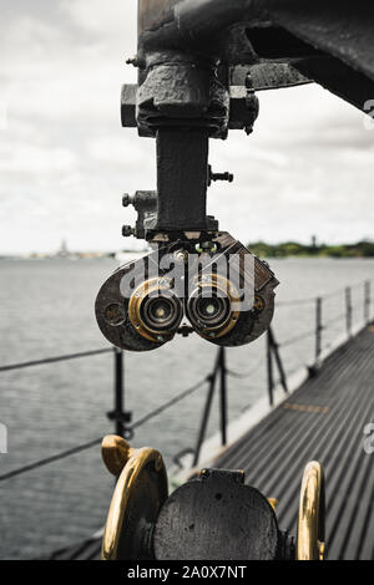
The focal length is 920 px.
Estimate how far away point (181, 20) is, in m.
1.016
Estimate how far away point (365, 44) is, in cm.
94.5
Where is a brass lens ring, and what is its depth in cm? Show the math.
Position in the image: (156, 310)
Endpoints: (153, 278), (158, 341)
Size in the image = √((158 − 153)² + (341 − 278)²) = 63 px
Actual size ≈ 7.4 cm
Depth = focal length × actual size / size in the image = 920 × 7.4 / 63 = 108.1 cm
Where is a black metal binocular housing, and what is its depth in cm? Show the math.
Position in the image: (188, 294)
Endpoints: (96, 309), (277, 281)
Size in the image = √((277 − 96)² + (309 − 281)²) = 183 px
Actual size ≈ 21.4 cm
Depth = focal length × actual size / size in the image = 920 × 21.4 / 183 = 107.6 cm
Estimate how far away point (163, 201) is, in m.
1.114
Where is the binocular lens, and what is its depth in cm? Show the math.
Position in the image: (161, 313)
Endpoints: (141, 315), (181, 310)
Size in the image = √((181 − 141)² + (315 − 310)²) = 40 px
Actual size ≈ 4.7 cm
Depth = focal length × actual size / size in the image = 920 × 4.7 / 40 = 108.1 cm
